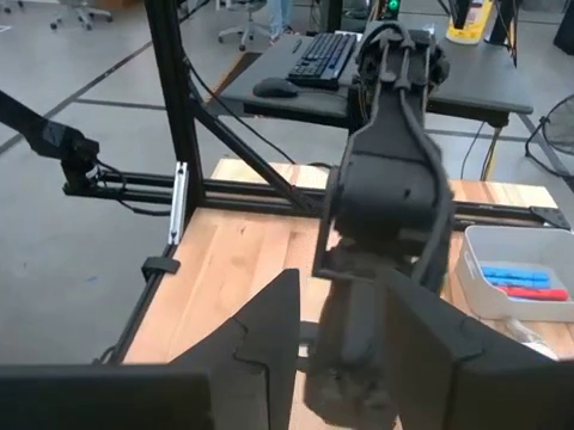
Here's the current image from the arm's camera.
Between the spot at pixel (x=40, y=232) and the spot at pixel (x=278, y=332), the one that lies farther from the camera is the spot at pixel (x=40, y=232).
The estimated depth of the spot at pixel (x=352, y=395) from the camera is 225mm.
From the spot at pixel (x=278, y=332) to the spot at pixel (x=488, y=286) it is 580mm.
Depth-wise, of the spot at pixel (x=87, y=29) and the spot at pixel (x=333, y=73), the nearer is the spot at pixel (x=333, y=73).
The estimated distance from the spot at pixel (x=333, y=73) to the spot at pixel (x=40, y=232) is 1653mm.
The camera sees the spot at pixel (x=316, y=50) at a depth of 1268mm.
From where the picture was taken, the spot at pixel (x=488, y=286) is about 557mm away.
